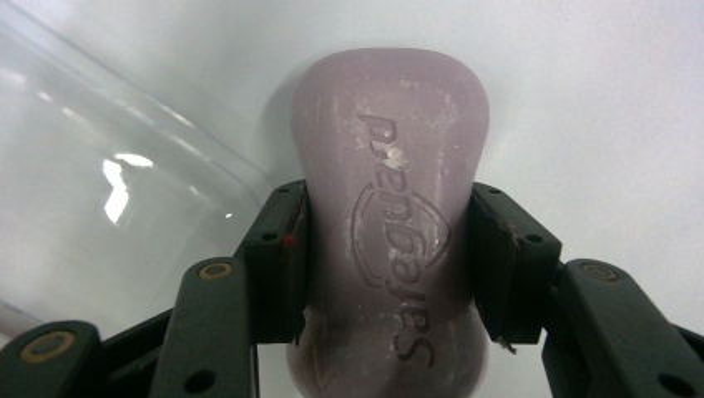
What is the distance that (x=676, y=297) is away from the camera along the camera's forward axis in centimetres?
13.3

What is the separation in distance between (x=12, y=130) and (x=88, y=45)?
3.8 centimetres

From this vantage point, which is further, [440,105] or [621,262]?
[621,262]

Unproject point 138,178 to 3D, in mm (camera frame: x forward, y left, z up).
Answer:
(119, 71, 7)

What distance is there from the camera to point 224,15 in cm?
10.8

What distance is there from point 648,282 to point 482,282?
9.6 cm

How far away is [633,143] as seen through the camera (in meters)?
0.119

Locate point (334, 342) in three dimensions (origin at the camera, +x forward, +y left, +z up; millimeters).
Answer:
(73, 4, -29)

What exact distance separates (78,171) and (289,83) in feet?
0.250

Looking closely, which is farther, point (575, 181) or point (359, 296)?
point (575, 181)

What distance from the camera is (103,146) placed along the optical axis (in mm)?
117

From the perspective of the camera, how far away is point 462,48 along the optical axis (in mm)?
111

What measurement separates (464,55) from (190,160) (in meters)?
0.094

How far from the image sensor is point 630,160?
0.120 m

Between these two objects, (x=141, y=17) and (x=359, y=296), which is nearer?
(x=359, y=296)

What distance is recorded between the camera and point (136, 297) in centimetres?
13.1

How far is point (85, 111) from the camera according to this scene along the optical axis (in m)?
0.114
